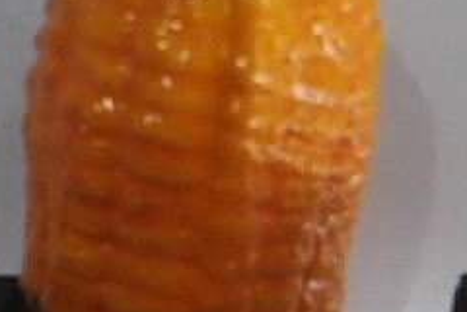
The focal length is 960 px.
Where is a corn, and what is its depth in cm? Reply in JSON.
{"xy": [193, 231], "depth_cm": 10.8}
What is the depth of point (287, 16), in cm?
11.0
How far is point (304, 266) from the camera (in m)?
0.115
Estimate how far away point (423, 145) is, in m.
0.155
